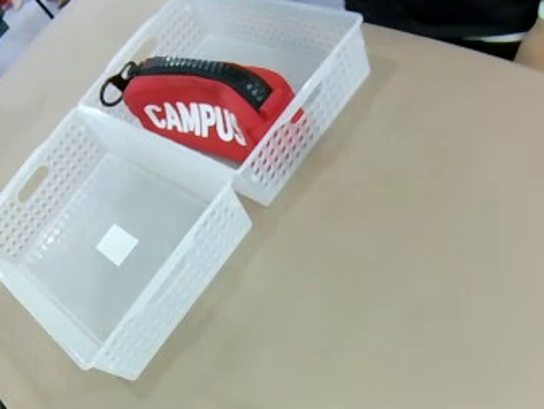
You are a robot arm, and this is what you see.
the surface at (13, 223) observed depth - 66.6 cm
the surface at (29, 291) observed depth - 58.8 cm
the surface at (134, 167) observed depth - 69.1 cm
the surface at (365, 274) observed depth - 49.9 cm
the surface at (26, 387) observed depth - 57.8 cm
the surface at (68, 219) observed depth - 69.1 cm
